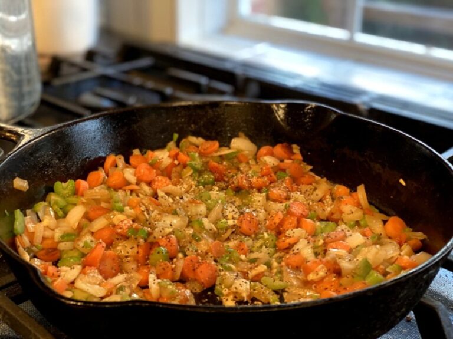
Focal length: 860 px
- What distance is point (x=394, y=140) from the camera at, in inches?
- Looks like 21.4 in.
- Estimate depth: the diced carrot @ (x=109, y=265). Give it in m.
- I'd estimate 0.498 m.
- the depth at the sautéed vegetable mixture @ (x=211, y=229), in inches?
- 21.0 in or so.
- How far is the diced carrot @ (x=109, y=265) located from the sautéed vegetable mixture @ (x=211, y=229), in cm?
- Approximately 7.1 cm.
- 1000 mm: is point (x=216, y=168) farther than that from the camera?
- No
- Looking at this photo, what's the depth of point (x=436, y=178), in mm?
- It's 514 mm away.
